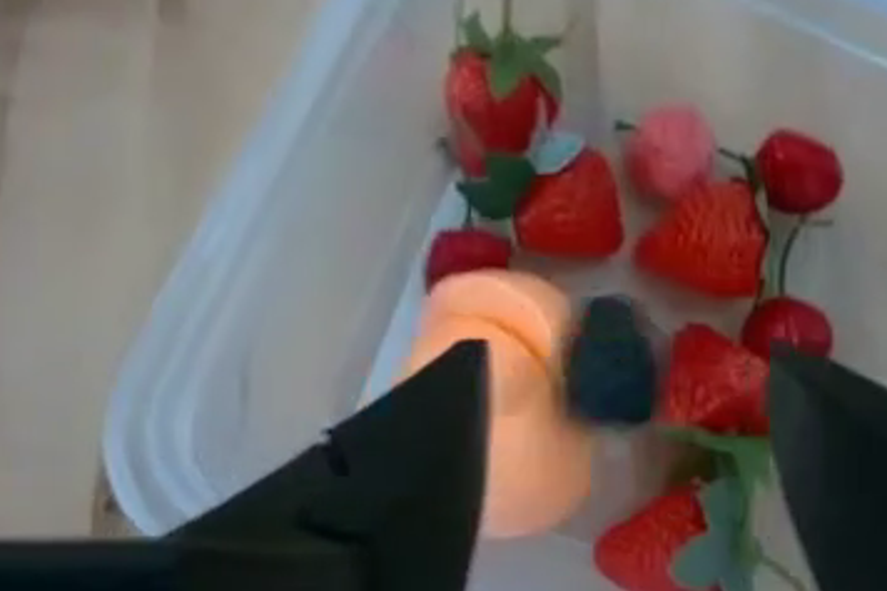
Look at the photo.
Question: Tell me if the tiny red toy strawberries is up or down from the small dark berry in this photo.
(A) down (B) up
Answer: (B) up

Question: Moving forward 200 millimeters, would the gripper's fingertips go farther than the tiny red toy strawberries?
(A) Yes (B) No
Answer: (A) Yes

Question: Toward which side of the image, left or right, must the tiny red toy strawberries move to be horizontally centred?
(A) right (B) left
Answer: (B) left

